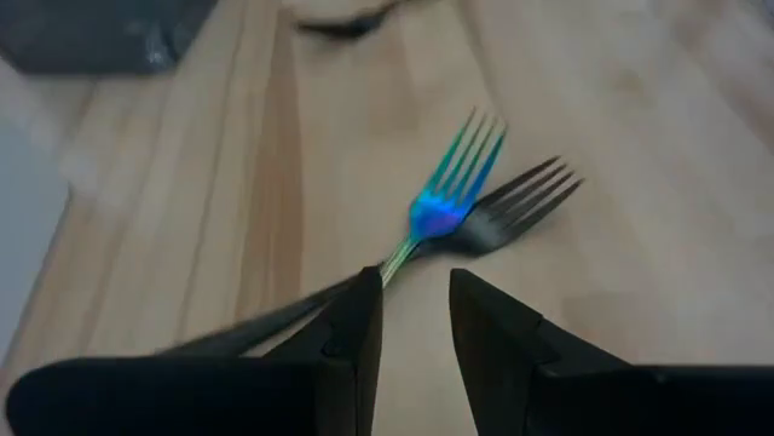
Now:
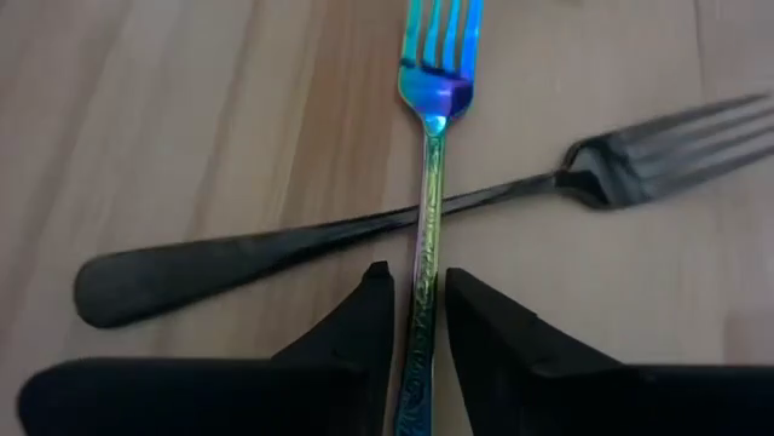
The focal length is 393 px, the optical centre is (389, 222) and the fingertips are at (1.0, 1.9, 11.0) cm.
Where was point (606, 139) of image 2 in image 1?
[469, 211]
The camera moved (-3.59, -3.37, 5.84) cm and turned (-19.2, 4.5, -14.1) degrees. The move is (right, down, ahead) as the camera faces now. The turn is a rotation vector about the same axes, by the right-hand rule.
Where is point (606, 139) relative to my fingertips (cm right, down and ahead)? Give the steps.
Match in image 1: (469, 211)
Lens distortion: small
With the camera's turn undone = (469, 211) rotated by (19.2, -4.5, 14.1) degrees = (458, 93)
Shift in x = 458 − 606 = -148 px
Pixels from centre = 458 − 389 = 69 px
Depth = (focal length × move right − pixels from centre × move ahead) ÷ shift = (393 × (-3.59) − 69 × 5.84) ÷ (-148) = (-1410.87 − 402.96) ÷ (-148) = -1813.83 ÷ (-148) = 12.3 cm
Right of the camera = (x − centre x) × depth ÷ focal length = (606 − 389) × 12.3 ÷ 393 = 6.8 cm
Down from the camera = (y − centre y) × depth ÷ focal length = (139 − 222) × 12.3 ÷ 393 = -2.6 cm
From the fingertips = (right, down, depth) − fingertips = (6.8, -2.6, 12.3) − (1.0, 1.9, 11.0) = (5.8, -4.5, 1.3) cm
If I closed now, would that point be between the fingertips? no
